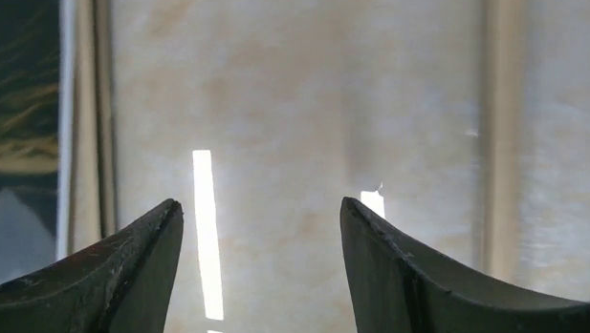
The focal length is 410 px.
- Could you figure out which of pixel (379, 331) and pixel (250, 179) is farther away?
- pixel (250, 179)
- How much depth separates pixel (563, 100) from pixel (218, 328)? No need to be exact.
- 9 cm
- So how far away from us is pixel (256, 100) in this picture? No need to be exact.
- 32 cm
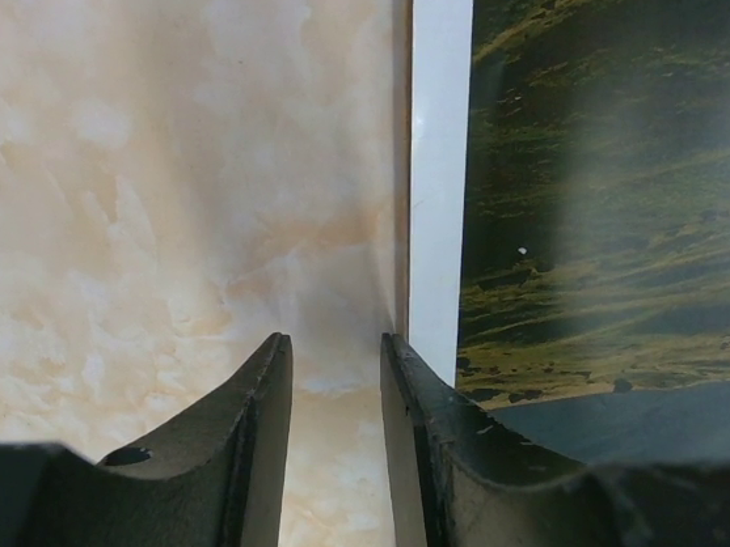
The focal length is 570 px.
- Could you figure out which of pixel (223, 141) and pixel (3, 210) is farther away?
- pixel (3, 210)
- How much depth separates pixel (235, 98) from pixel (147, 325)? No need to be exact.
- 3 cm
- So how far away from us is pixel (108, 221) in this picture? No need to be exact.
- 16 cm
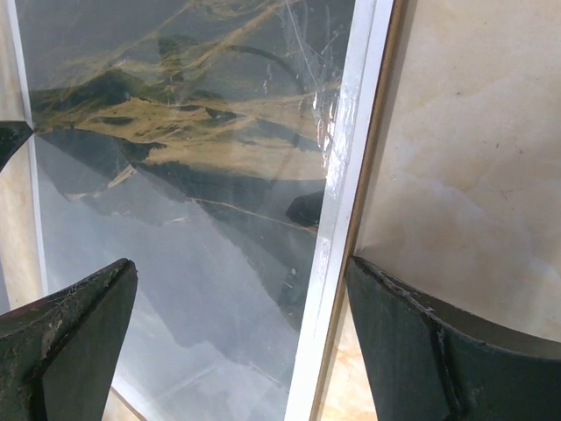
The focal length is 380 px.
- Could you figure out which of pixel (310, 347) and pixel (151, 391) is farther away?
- pixel (151, 391)
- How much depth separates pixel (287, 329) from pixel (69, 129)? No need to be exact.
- 9 cm
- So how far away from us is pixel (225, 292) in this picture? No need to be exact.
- 19 cm
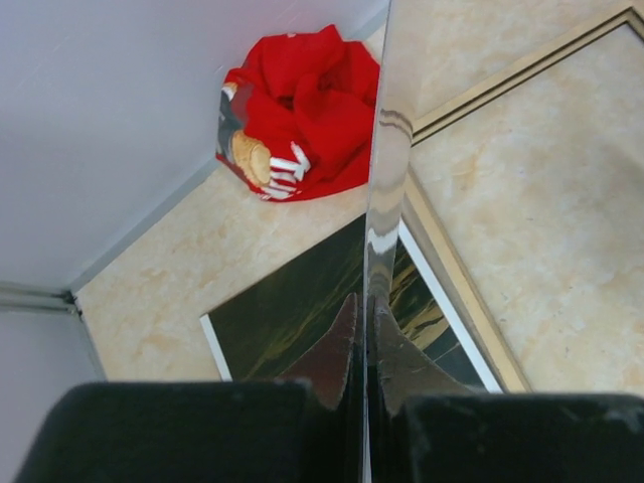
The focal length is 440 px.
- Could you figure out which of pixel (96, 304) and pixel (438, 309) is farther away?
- pixel (96, 304)
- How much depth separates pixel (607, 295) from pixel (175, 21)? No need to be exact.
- 9 cm
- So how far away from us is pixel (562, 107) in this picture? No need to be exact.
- 47 cm
